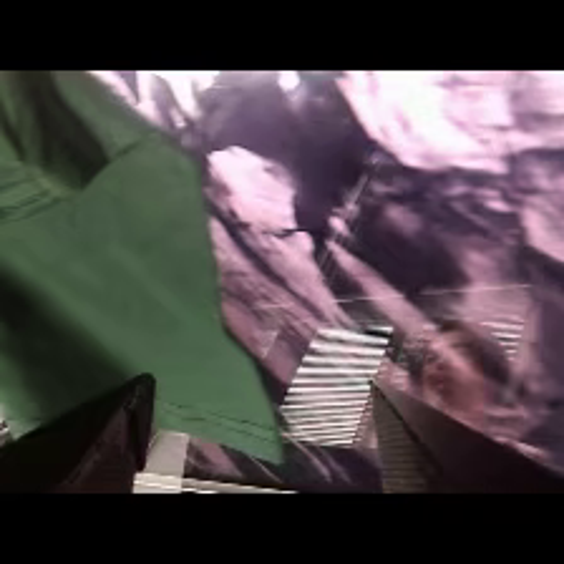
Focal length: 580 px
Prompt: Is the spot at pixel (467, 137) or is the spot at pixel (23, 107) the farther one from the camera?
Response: The spot at pixel (23, 107) is farther.

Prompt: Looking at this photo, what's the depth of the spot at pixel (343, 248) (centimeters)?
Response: It's roughly 19.6 cm from the lens.

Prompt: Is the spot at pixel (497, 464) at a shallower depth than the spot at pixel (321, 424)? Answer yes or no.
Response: yes

